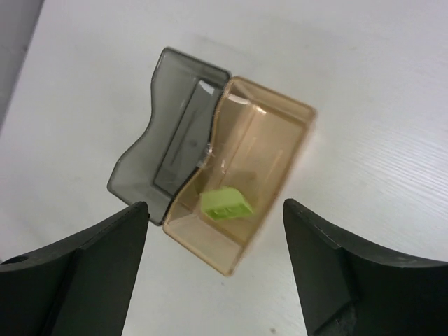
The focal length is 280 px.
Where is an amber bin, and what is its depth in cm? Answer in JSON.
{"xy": [260, 129], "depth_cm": 29.4}
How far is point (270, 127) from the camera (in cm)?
29.0
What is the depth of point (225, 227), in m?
0.307
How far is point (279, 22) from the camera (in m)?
0.289
